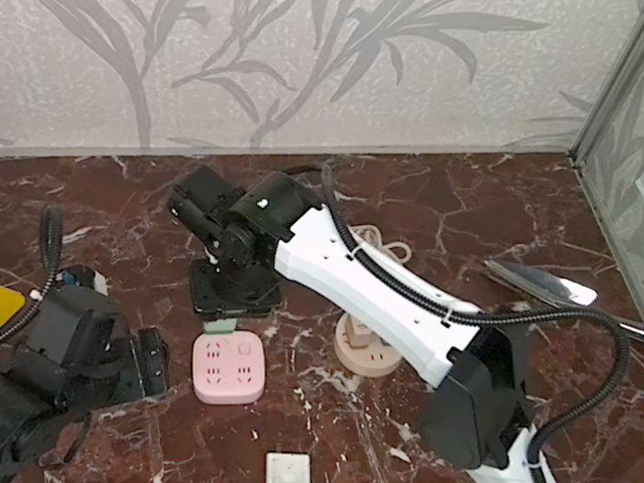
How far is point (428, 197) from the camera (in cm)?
119.0
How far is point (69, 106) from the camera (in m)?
1.209
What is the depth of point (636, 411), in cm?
93.3
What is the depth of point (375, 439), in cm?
90.1
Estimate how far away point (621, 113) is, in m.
1.168
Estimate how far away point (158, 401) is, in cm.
93.8
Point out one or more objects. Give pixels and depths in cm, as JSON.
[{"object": "white USB charger plug", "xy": [287, 477], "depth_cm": 84.4}]
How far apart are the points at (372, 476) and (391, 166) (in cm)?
56.6
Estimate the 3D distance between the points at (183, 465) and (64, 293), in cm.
39.9
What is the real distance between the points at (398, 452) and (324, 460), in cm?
10.0
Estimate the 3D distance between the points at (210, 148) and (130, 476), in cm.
61.4
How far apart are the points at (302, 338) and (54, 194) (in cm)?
50.0
